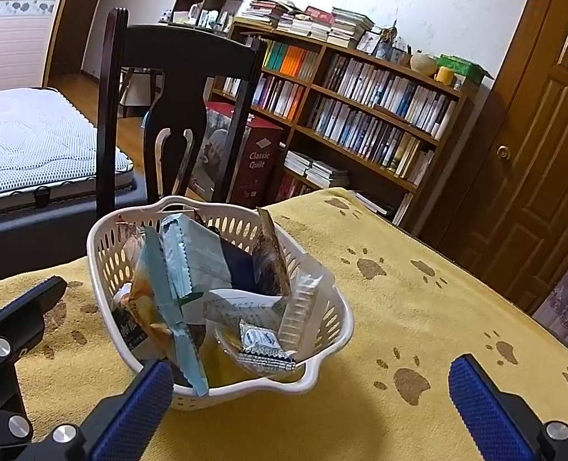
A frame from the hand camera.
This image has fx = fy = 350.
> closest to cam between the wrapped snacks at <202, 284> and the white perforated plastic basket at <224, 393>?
the white perforated plastic basket
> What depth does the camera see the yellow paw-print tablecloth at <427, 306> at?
40.3 cm
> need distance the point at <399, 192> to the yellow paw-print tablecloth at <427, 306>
146.3 cm
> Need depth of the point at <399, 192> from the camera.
176.9 cm
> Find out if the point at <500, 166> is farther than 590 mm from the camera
yes
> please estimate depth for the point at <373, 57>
158.9 cm
